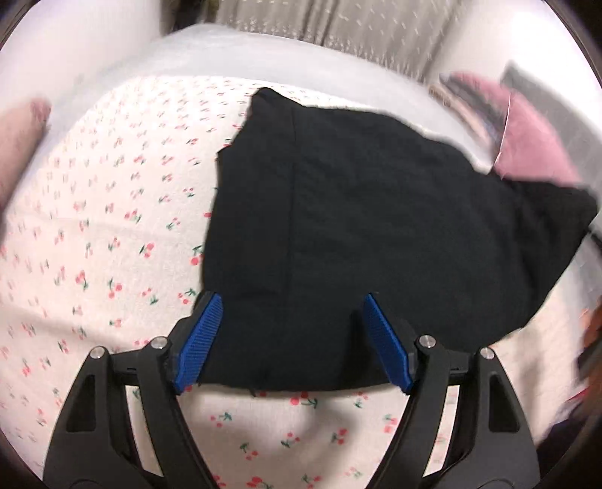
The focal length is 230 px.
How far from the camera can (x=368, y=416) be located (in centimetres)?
12.5

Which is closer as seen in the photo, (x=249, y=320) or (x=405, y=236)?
(x=249, y=320)

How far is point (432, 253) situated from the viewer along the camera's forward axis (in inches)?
6.86

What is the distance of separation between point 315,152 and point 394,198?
86 millimetres

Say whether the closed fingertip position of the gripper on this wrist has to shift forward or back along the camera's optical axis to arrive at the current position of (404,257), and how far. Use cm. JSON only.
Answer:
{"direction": "forward", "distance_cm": 3.5}

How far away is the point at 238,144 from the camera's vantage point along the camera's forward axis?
0.191 metres

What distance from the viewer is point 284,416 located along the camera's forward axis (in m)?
0.118

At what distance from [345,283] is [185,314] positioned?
11.0 cm

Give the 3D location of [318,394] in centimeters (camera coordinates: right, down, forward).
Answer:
(1.8, 10.5, 13.0)

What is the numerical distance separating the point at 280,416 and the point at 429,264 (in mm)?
161

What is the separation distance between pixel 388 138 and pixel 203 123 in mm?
245

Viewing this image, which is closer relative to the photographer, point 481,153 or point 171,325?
point 171,325

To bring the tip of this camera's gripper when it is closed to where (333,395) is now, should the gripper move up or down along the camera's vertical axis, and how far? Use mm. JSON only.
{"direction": "down", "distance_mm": 73}

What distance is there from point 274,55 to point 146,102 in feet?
1.626

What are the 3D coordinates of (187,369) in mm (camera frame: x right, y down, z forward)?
(-35, 44, 64)

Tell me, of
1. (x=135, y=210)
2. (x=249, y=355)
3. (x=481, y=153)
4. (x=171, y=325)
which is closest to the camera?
(x=249, y=355)

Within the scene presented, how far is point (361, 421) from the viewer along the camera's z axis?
0.401ft

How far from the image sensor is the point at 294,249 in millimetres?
143

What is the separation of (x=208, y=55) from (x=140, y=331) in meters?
0.699

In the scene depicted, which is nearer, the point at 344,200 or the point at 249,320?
the point at 249,320

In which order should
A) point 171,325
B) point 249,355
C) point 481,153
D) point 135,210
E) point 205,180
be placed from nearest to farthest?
point 249,355
point 171,325
point 135,210
point 205,180
point 481,153

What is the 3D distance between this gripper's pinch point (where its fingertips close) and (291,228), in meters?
0.046

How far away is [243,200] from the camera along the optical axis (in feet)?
0.514

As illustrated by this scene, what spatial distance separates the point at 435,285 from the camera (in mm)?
157

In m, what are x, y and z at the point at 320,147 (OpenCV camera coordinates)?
(0.028, -0.089, 0.215)

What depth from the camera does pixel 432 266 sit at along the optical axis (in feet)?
0.546

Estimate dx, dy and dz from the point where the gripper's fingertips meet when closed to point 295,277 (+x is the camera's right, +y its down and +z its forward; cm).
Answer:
(0.2, -1.3, 0.3)
